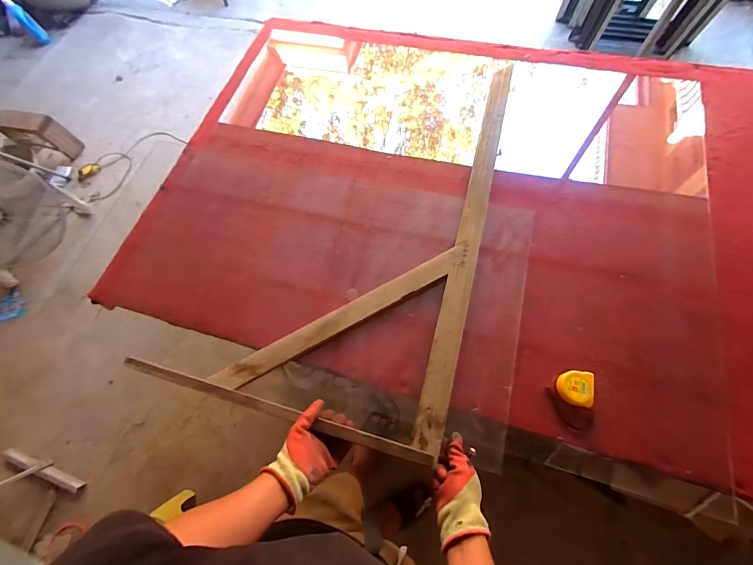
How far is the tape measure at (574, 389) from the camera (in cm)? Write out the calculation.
Endpoints: (555, 389), (594, 389)
Real span ~ 8.4 cm
Apparent span = 594 - 555 = 39 px
Focal length ~ 330 px
Depth = focal length * real span / apparent span = 330 * 8.4 / 39 = 71.1 cm
